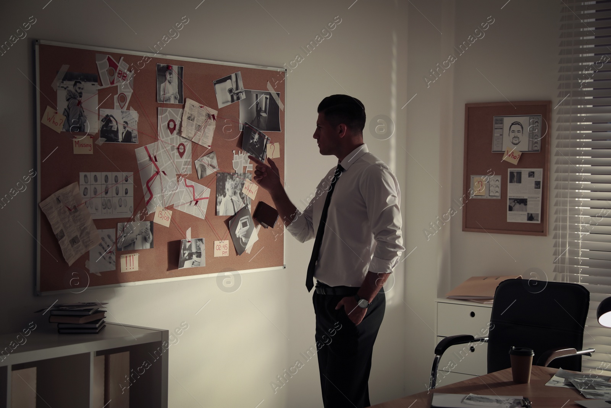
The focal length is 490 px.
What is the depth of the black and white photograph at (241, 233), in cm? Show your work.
Edge pixels: (246, 206), (238, 254)
Actual size ≈ 27.5 cm
Apparent size = √((246 - 238)² + (254 - 206)²) = 49 px
Distance = focal length × actual size / apparent size = 490 × 27.5 / 49 = 275.0 cm
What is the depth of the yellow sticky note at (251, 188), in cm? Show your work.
Edge pixels: (252, 181), (247, 196)
Actual size ≈ 8.4 cm
Apparent size = √((252 - 247)² + (196 - 181)²) = 16 px
Distance = focal length × actual size / apparent size = 490 × 8.4 / 16 = 257.2 cm
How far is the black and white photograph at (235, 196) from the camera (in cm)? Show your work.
Edge pixels: (233, 172), (233, 215)
Actual size ≈ 23.2 cm
Apparent size = 215 - 172 = 43 px
Distance = focal length × actual size / apparent size = 490 × 23.2 / 43 = 264.4 cm
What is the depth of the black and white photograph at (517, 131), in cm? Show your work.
Edge pixels: (492, 133), (541, 133)
Actual size ≈ 33.1 cm
Apparent size = 541 - 492 = 49 px
Distance = focal length × actual size / apparent size = 490 × 33.1 / 49 = 331.0 cm
